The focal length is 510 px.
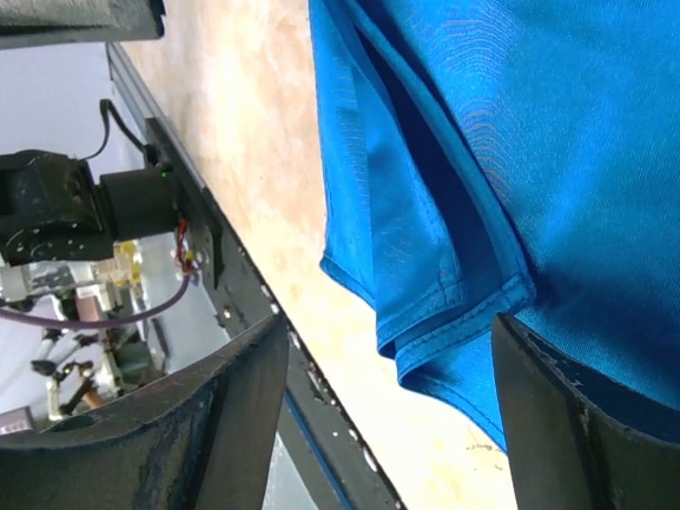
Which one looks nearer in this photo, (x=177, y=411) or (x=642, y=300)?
(x=177, y=411)

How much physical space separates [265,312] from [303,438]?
9.4 cm

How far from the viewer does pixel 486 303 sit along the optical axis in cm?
15.0

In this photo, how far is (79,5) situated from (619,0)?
134 mm

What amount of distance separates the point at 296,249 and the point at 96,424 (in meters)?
0.23

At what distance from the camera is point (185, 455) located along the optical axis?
0.08 meters

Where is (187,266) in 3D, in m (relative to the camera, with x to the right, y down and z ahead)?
(-0.151, 0.012, 0.536)

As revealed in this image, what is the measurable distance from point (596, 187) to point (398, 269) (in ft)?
0.24

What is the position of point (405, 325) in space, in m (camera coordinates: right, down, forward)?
(0.022, 0.023, 0.167)

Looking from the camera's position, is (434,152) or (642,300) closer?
(642,300)

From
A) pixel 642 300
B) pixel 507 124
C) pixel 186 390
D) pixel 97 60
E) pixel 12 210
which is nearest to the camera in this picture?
pixel 186 390

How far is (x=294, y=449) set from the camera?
1.276ft

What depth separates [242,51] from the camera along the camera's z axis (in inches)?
11.90

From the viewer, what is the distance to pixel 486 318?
15.1 centimetres

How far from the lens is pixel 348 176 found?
20.9 cm

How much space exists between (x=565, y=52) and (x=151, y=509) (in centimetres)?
12.5

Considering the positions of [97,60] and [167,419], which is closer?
[167,419]

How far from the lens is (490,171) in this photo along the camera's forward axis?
0.489 feet

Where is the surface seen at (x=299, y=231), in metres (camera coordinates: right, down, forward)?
(-0.022, -0.013, 0.295)

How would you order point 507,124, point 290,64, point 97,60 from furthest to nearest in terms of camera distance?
point 97,60
point 290,64
point 507,124

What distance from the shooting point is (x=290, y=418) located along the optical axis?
1.239 ft

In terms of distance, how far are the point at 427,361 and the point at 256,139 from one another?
0.19 m

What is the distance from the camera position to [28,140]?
2.375 feet
